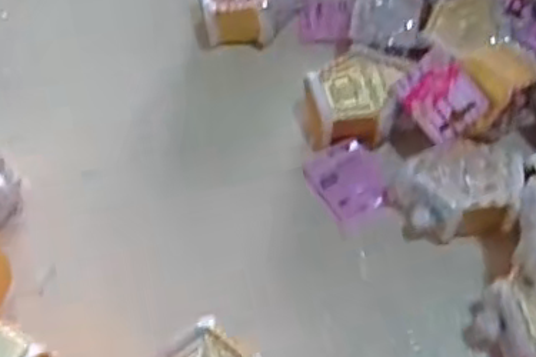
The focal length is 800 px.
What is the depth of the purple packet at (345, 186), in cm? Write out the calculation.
Edge pixels: (311, 189), (383, 157)
Actual span ≈ 5.8 cm
Span in pixels = √((383 - 311)² + (189 - 157)²) = 79 px
Distance from the camera = focal length × actual span / span in pixels = 800 × 5.8 / 79 = 58.7 cm
